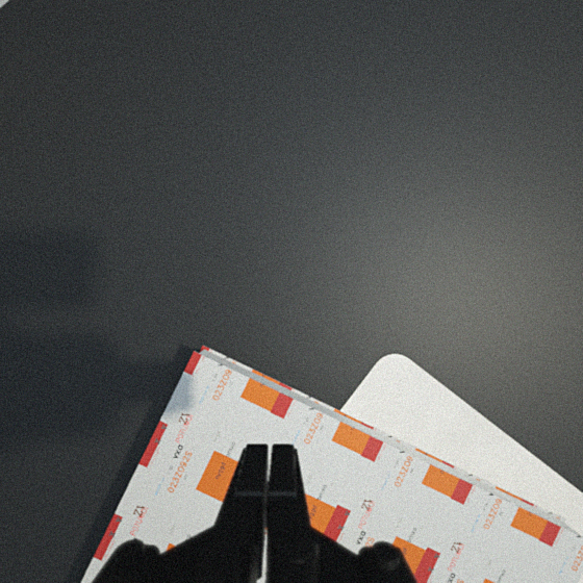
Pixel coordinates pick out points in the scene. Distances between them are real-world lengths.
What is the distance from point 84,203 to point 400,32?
208mm

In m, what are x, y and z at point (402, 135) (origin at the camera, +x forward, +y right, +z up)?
(0.210, 0.065, 0.091)

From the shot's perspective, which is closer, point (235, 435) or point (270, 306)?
point (235, 435)

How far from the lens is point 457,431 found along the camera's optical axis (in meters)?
0.211

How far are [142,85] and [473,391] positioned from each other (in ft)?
0.857

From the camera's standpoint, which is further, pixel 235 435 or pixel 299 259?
pixel 299 259

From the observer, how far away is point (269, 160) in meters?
0.208

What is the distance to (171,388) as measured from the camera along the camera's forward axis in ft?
0.678

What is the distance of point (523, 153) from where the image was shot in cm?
21.2

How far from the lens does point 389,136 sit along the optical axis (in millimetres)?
210

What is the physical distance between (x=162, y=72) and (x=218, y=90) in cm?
3.3

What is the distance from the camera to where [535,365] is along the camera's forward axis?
212mm

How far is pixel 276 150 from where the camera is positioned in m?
0.208

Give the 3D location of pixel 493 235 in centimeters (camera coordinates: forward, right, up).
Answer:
(21.2, 11.9, 3.3)

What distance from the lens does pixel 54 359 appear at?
0.672 feet

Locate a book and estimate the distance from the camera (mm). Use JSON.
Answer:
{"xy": [338, 485], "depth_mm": 187}

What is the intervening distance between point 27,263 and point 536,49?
321 mm
